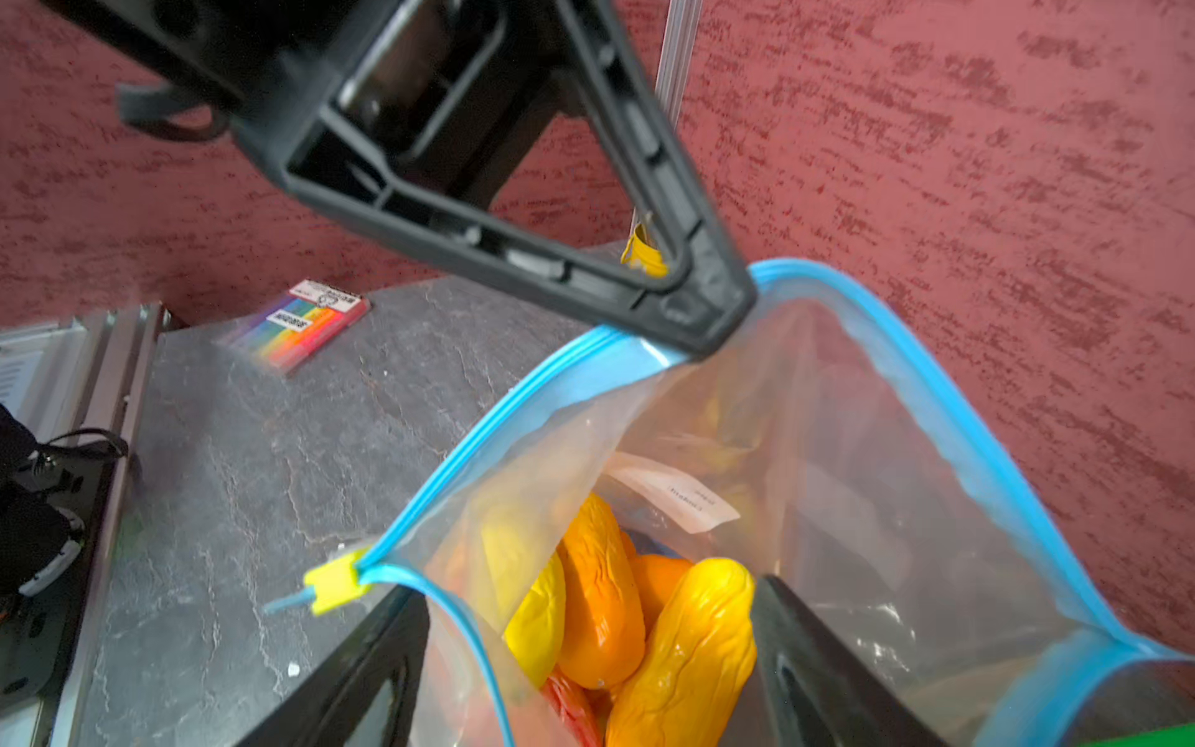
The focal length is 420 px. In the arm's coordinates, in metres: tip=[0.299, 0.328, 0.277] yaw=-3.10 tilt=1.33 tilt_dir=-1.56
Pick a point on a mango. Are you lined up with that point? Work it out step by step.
Mango: at (691, 640)
Spot straight below the gripper: below the image
Error right in the image ~ 0.061 m
Error up in the image ~ 0.034 m
Image right, in the arm's axes = (cos(yaw), sin(yaw)) = (cos(-3.10), sin(-3.10)) = (-0.999, -0.042)
Image up, in the arm's axes = (-sin(yaw), cos(yaw)) = (0.042, -0.999)
Move = error right * image right + error up * image up = 0.061 * (-0.999, -0.042) + 0.034 * (0.042, -0.999) = (-0.060, -0.037) m
Target = tip + move = (0.299, 0.328) + (-0.060, -0.037) = (0.239, 0.291) m
Length of the move = sqrt((-0.060)**2 + (-0.037)**2) = 0.070 m
Lined up (within 0.02 m)? 0.070 >= 0.02, so no
